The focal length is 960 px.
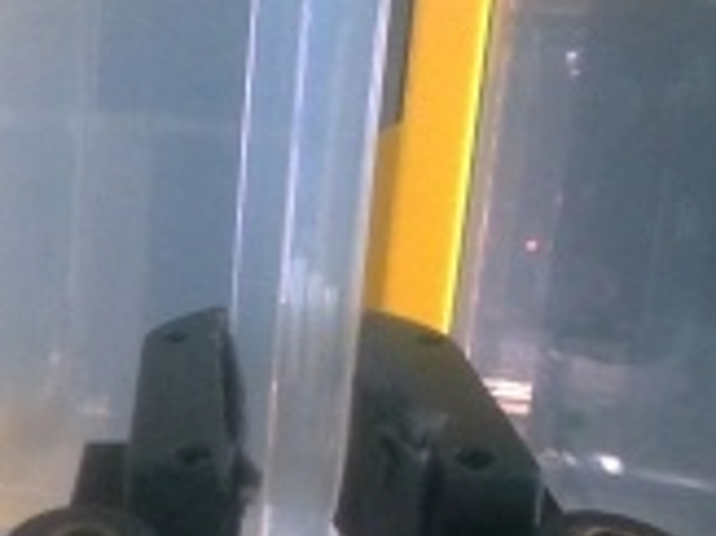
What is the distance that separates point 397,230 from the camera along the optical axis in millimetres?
164

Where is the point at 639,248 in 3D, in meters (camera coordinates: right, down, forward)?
(0.049, -0.003, 0.183)

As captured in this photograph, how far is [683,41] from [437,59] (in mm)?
43

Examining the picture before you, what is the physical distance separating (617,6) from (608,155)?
0.082 feet

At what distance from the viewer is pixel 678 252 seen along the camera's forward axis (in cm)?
18.3

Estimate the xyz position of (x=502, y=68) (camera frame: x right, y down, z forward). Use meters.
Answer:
(0.024, -0.034, 0.172)

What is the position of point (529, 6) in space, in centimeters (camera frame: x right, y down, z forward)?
(2.7, -4.3, 16.9)

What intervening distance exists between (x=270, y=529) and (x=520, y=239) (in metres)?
0.100

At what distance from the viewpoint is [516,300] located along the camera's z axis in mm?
187

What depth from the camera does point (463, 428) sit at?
8.4 centimetres

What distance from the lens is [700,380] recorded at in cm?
18.8

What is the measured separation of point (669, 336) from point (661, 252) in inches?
0.63

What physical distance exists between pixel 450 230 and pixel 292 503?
0.078 metres

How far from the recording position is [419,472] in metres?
0.079

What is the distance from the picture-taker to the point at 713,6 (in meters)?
0.172

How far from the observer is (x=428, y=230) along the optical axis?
0.540ft

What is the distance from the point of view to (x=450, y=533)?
7.7cm
